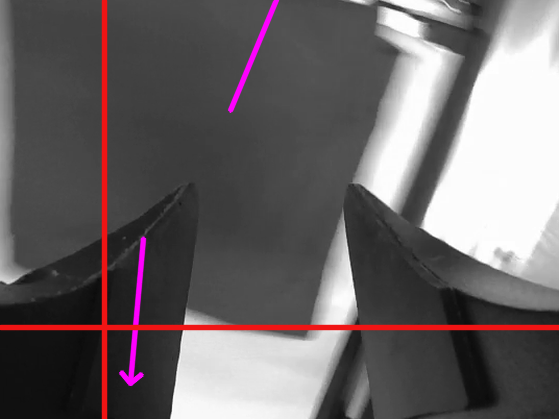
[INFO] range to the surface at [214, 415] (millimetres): 341
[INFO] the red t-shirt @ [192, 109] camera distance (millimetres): 280
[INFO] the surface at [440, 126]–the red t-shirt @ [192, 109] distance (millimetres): 186
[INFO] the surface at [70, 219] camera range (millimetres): 291
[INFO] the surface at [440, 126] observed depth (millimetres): 311
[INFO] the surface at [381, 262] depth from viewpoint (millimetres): 108
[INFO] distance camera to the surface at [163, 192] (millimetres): 287
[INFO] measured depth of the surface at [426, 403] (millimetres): 80
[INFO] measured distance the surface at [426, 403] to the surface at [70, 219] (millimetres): 280
